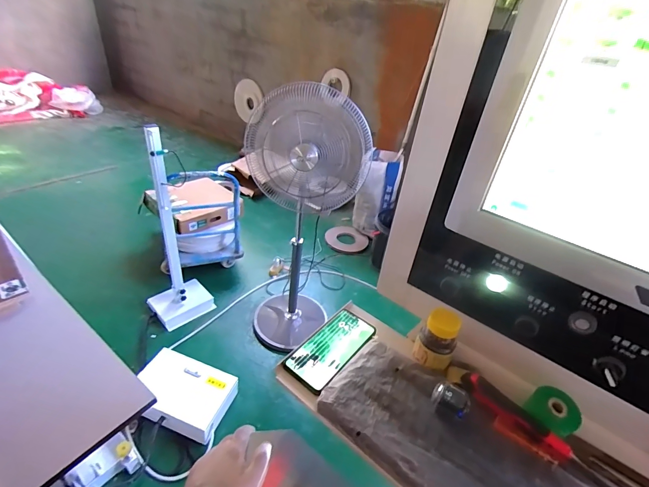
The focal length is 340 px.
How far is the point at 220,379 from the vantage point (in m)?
1.556

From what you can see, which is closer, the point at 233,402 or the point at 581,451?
the point at 581,451

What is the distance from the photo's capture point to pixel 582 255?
0.422 metres

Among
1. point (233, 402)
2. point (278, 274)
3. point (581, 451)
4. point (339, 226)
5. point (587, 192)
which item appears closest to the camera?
point (587, 192)

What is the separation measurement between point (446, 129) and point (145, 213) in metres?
2.215

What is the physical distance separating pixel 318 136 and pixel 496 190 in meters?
0.943

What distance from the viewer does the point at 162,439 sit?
1.400 metres

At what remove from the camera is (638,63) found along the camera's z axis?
12.86 inches

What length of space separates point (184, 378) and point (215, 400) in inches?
6.86

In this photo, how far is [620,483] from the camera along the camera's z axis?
1.430ft

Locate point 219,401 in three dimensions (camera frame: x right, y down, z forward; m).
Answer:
(-0.453, 0.685, 1.476)

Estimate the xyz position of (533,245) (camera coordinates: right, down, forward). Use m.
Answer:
(0.278, 0.003, 0.453)

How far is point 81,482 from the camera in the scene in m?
1.276

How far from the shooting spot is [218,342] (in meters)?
1.825

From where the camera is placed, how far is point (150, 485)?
1347 millimetres

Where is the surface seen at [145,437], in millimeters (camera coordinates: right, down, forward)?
(-723, 783, 1372)

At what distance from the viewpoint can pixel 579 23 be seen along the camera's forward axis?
0.340 metres

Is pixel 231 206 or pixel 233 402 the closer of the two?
pixel 233 402

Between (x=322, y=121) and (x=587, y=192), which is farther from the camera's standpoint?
(x=322, y=121)

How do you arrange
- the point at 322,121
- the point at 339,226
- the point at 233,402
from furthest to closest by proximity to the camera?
1. the point at 339,226
2. the point at 233,402
3. the point at 322,121

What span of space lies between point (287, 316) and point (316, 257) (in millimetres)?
620

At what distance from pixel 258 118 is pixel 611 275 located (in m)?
1.137

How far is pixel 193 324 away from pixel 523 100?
186.9cm
